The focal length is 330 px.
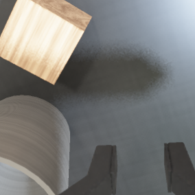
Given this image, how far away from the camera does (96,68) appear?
233 millimetres

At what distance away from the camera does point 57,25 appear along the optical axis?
183 millimetres

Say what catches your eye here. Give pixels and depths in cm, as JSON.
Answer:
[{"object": "cube", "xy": [42, 33], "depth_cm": 18.6}]

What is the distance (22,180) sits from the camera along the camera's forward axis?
261mm

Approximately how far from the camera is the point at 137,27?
217mm

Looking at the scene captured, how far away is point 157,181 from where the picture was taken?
0.272 metres

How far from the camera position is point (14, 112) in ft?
0.705
